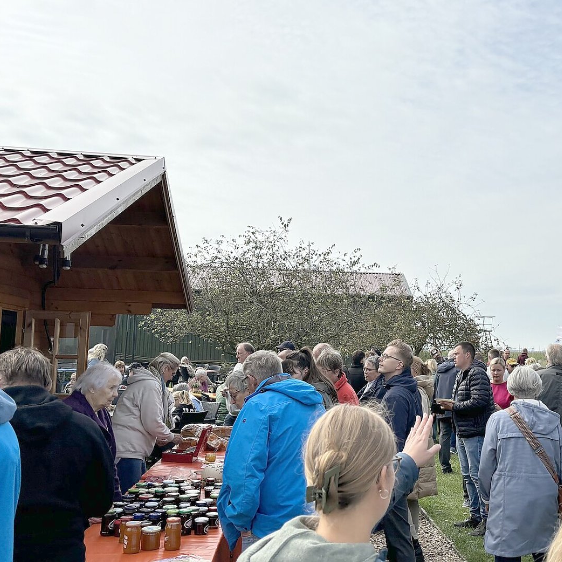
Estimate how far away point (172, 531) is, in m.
3.348
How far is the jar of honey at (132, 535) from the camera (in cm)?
328.3
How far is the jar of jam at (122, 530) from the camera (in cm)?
342.6
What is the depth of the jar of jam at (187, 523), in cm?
368.2
